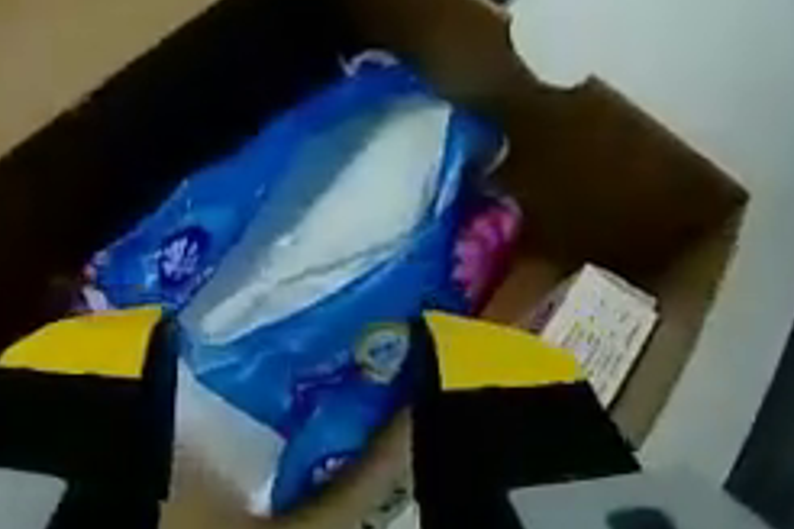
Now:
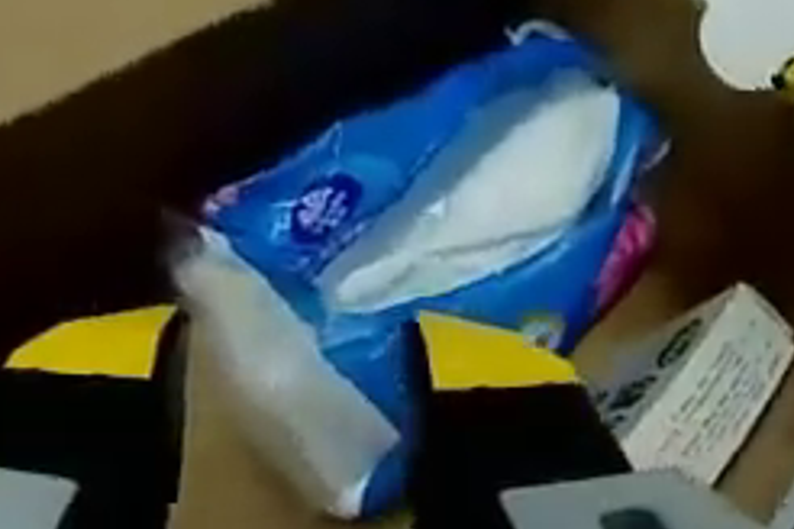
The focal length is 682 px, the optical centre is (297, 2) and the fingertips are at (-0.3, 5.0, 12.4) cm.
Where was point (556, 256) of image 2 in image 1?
[391, 268]
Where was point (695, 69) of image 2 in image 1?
[515, 75]
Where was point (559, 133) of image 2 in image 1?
[397, 152]
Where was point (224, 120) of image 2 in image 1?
[98, 186]
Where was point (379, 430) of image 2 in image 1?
[268, 439]
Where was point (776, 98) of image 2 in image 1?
[595, 91]
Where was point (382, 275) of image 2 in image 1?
[239, 307]
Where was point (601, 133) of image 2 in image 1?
[432, 148]
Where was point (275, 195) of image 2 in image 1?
[143, 250]
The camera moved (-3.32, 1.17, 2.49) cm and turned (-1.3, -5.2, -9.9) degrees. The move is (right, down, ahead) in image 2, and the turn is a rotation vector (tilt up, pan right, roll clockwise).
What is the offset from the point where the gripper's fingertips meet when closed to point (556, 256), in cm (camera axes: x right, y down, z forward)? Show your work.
In image 1: (391, 268)
Lens distortion: too large to triangulate
Depth ≈ 14.4 cm
Right of the camera ≈ 6.1 cm
Down from the camera ≈ 5.9 cm
Offset = (right, down, depth) − fingertips = (6.1, 5.9, 14.4) − (-0.3, 5.0, 12.4) = (6.4, 0.9, 2.0) cm
Would the fingertips close on that exact spot? no
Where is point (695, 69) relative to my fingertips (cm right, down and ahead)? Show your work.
In image 1: (515, 75)
Lens distortion: too large to triangulate
Depth ≈ 16.8 cm
Right of the camera ≈ 11.2 cm
Down from the camera ≈ 1.9 cm
Offset = (right, down, depth) − fingertips = (11.2, 1.9, 16.8) − (-0.3, 5.0, 12.4) = (11.5, -3.1, 4.4) cm
Would the fingertips close on that exact spot? no
